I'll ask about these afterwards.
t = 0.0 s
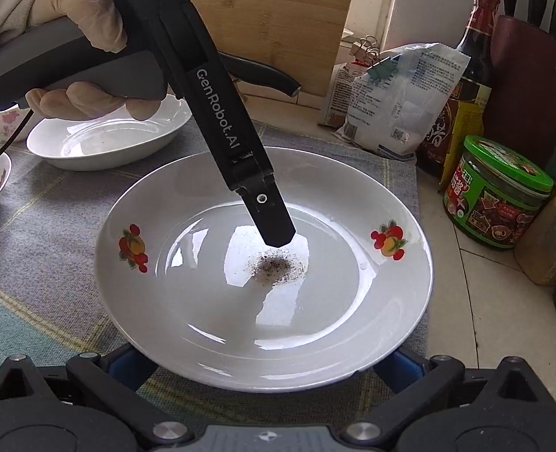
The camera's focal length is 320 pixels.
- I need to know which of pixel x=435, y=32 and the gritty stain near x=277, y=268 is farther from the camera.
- pixel x=435, y=32
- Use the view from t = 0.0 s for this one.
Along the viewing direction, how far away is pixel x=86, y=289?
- 7 in
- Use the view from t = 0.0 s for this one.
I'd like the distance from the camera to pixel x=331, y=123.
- 16 in
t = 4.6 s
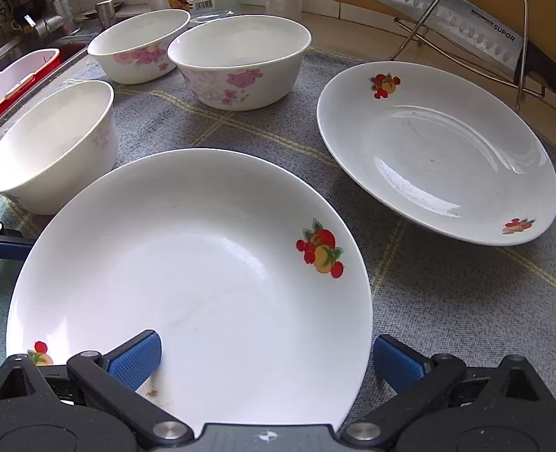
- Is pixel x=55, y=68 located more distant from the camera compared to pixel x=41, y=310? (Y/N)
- Y
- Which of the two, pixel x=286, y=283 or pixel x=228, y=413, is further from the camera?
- pixel x=286, y=283
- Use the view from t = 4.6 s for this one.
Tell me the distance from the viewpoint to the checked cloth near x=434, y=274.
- 7 in
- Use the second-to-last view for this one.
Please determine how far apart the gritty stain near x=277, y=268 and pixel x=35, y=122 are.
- 14 in
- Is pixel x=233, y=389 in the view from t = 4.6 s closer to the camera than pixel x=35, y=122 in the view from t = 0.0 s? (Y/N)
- Y
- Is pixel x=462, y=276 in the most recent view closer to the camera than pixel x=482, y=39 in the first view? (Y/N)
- Y
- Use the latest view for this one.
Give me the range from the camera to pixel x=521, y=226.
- 6 in
